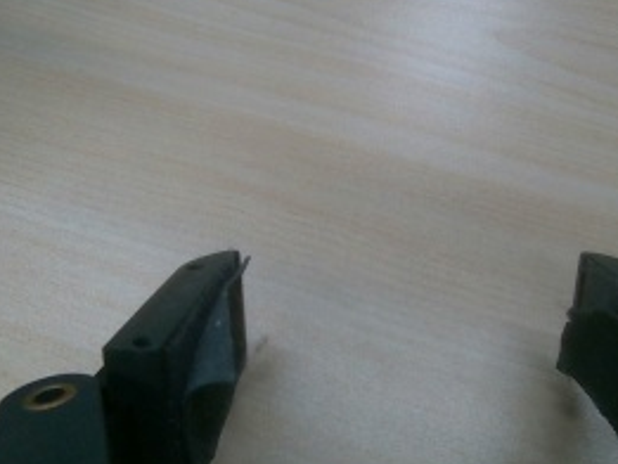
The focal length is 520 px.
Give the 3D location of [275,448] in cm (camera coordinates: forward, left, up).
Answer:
(10.4, 0.6, -4.4)

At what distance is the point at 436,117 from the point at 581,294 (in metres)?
0.075

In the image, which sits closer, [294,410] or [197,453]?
[197,453]

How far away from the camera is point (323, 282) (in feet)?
0.396

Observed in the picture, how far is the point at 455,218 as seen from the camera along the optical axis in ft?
0.418

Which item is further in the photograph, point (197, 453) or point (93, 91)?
point (93, 91)

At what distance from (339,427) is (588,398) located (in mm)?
53

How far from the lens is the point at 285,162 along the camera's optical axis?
0.458ft

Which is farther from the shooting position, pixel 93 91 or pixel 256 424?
pixel 93 91

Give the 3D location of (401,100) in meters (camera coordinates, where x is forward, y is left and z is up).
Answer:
(0.149, -0.027, 0.038)

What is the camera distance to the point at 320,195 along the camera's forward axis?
0.133 metres

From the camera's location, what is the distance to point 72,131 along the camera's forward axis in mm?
150

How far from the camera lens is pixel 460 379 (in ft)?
0.354

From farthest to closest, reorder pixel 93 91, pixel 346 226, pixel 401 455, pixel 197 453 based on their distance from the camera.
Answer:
pixel 93 91 > pixel 346 226 > pixel 401 455 > pixel 197 453

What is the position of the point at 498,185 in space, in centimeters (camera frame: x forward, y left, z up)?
(13.2, -5.0, 1.2)

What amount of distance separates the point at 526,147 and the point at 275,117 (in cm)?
7.1

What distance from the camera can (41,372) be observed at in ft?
0.374

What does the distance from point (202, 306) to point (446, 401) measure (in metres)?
0.059

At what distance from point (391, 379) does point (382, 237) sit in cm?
3.5

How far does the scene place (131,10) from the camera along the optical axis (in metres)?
0.177

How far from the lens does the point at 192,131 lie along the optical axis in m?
0.147

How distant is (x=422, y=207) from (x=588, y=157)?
5.0 centimetres

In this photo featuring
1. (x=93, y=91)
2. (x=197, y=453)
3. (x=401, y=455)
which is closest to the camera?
(x=197, y=453)
